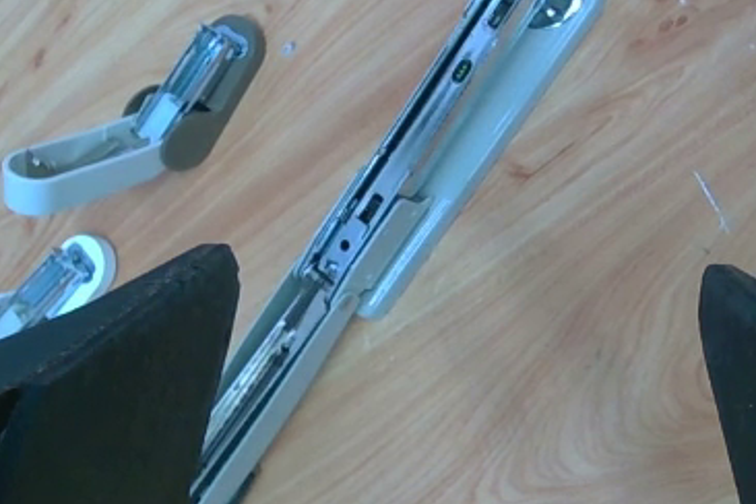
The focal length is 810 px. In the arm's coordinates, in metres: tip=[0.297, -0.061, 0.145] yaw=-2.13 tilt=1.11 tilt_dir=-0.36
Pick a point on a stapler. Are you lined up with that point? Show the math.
Stapler: pixel (436, 155)
Going straight down, the gripper lands at: (609, 303)
Error right in the picture ≈ -0.057 m
Error up in the picture ≈ 0.049 m
Picture right, in the arm's axes = (cos(yaw), sin(yaw)) = (cos(-2.13), sin(-2.13)) = (-0.531, -0.848)
Picture up, in the arm's axes = (-sin(yaw), cos(yaw)) = (0.848, -0.531)
Move = error right · picture right + error up · picture up = -0.057 · (-0.531, -0.848) + 0.049 · (0.848, -0.531) = (0.072, 0.022) m
New position = tip + move = (0.297, -0.061) + (0.072, 0.022) = (0.369, -0.039) m
Distance to move = √(0.072² + 0.022²) = 0.075 m
Lined up (within 0.02 m)? 0.075 ≥ 0.02, so no
